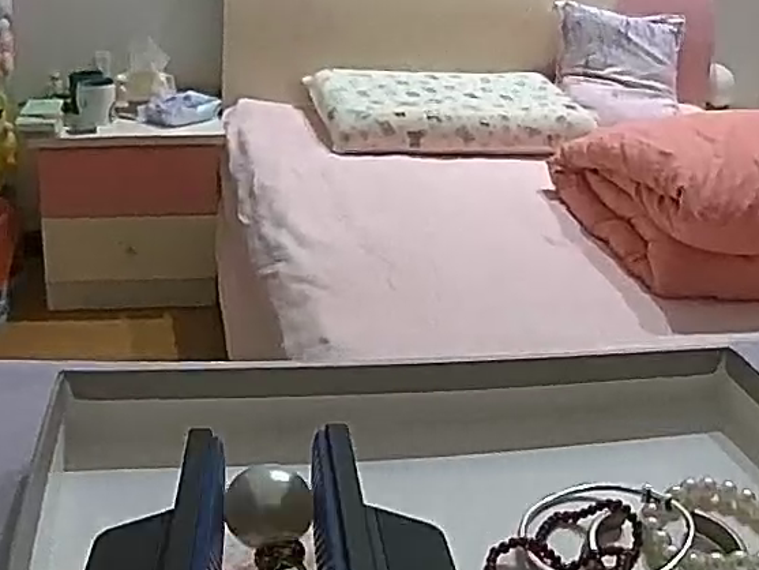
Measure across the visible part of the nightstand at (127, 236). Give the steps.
Actual span ≈ 46.0 cm
Endpoints: (124, 120), (130, 307)
Apparent span = sqrt((130 - 124)^2 + (307 - 120)^2) = 187 px
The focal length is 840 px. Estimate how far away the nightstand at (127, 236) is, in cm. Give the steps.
Depth = focal length * actual span / apparent span = 840 * 46.0 / 187 = 206.6 cm
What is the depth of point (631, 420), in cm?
36.5
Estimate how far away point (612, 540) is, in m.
0.292
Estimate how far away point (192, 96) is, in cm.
209.6
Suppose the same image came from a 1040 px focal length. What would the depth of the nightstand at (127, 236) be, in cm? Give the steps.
Depth = focal length * actual span / apparent span = 1040 * 46.0 / 187 = 255.8 cm
